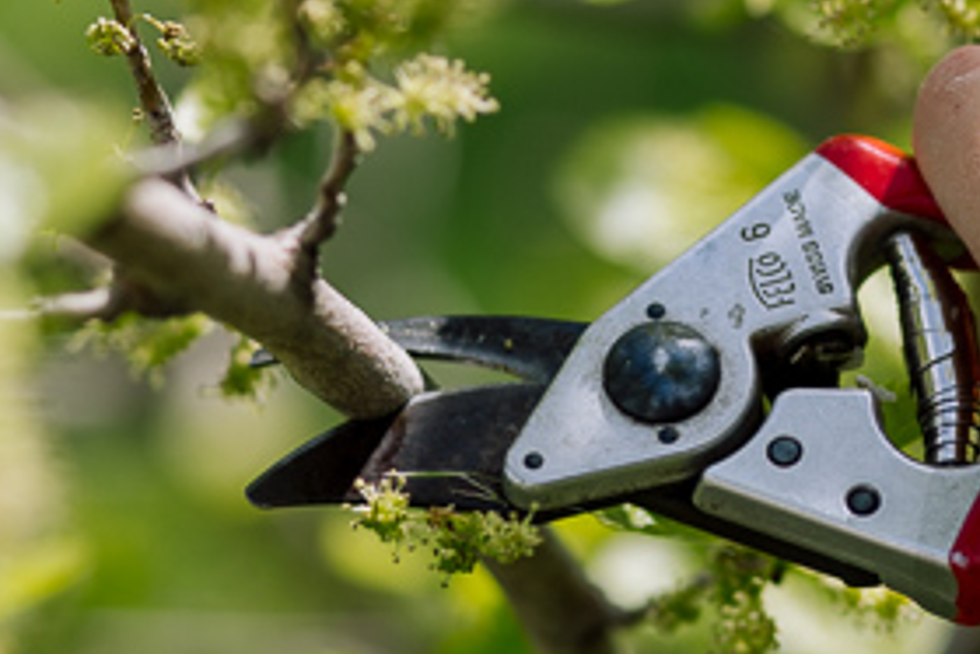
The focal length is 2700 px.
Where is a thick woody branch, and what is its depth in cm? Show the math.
Position in the image: (260, 295)
Endpoints: (120, 204), (411, 396)
Size in the image = √((411 − 120)² + (396 − 204)²) = 349 px
Physical size ≈ 4.3 cm
Distance from the camera = focal length × physical size ÷ size in the image = 2700 × 4.3 ÷ 349 = 33.3 cm
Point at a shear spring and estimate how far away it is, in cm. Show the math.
Position in the image: (939, 351)
Endpoints: (911, 232), (964, 463)
Size in the image = √((964 − 911)² + (463 − 232)²) = 237 px
Physical size ≈ 3.4 cm
Distance from the camera = focal length × physical size ÷ size in the image = 2700 × 3.4 ÷ 237 = 38.7 cm
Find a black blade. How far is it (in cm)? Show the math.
Position in the image: (470, 466)
Endpoints: (260, 473), (876, 578)
Size in the image = √((876 − 260)² + (578 − 473)²) = 625 px
Physical size ≈ 8.8 cm
Distance from the camera = focal length × physical size ÷ size in the image = 2700 × 8.8 ÷ 625 = 38.0 cm
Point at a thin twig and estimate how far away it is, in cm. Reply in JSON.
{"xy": [134, 50], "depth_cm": 33.9}
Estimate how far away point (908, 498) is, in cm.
37.3
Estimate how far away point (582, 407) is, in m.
0.384
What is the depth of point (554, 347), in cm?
39.6
